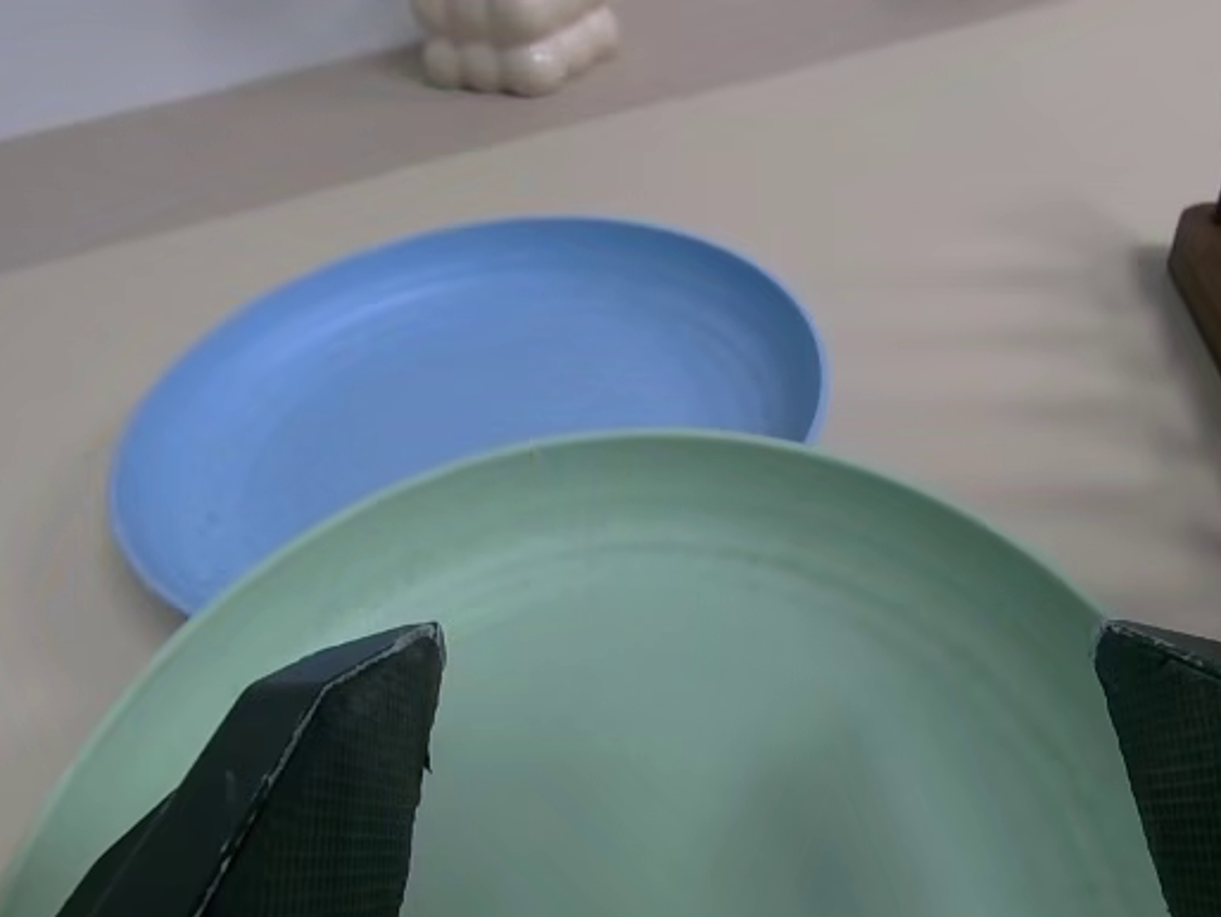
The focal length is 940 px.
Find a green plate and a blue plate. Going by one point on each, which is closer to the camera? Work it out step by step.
Green plate: at (706, 832), depth ≈ 16.3 cm
Blue plate: at (469, 381), depth ≈ 28.3 cm
Comparison: 16.3 < 28.3
Answer: green plate
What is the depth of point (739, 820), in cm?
16.4
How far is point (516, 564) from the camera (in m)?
0.196
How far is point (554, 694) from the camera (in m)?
0.188
